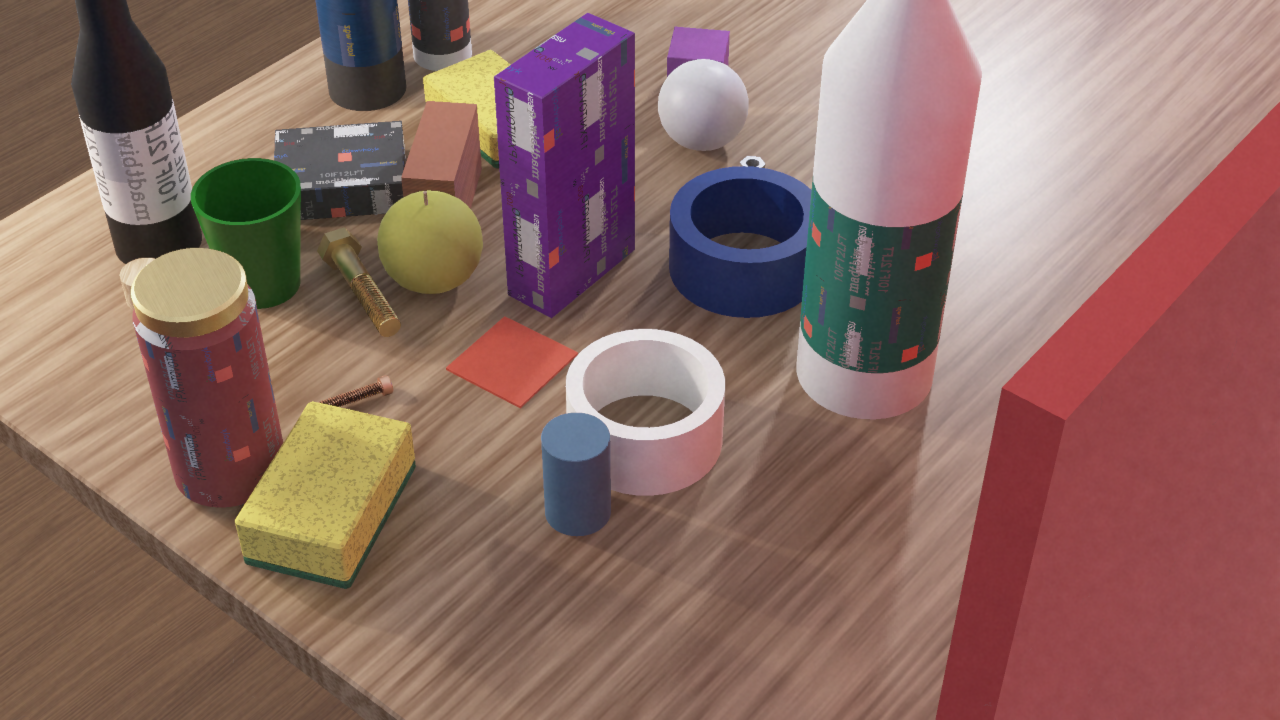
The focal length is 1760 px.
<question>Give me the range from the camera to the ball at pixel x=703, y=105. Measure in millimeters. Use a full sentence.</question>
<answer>The distance from the camera to the ball at pixel x=703, y=105 is 1260 mm.</answer>
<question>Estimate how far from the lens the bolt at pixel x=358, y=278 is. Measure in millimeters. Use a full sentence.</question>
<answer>From the viewpoint of this photo, the bolt at pixel x=358, y=278 is 1172 mm away.</answer>
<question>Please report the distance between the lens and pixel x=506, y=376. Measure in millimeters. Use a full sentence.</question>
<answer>The camera sees pixel x=506, y=376 at a depth of 1129 mm.</answer>
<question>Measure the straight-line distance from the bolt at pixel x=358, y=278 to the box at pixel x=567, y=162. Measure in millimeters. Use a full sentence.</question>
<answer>The 3D distance between the bolt at pixel x=358, y=278 and the box at pixel x=567, y=162 comes to 173 mm.</answer>
